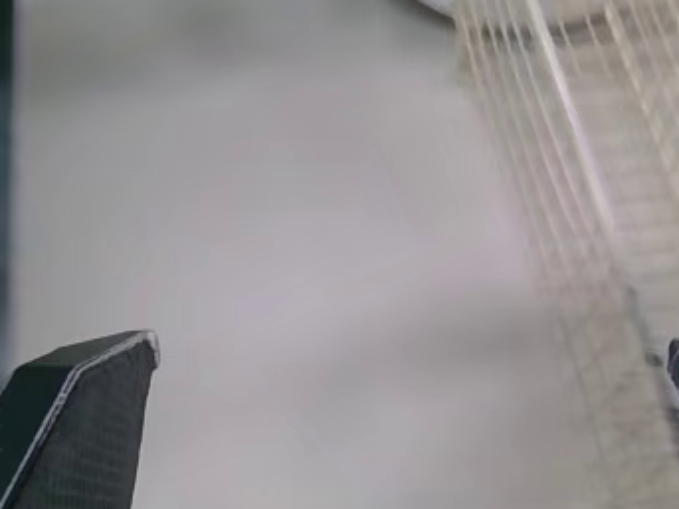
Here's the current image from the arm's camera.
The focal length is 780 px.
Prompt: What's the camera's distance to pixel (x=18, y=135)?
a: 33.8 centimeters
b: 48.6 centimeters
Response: a

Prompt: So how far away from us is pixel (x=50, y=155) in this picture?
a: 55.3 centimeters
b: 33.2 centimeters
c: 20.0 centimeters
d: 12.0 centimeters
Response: b

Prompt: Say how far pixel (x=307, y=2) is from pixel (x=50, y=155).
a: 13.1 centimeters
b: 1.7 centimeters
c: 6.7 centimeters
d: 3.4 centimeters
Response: a

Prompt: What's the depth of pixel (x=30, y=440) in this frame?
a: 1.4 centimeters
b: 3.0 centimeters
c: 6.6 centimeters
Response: c

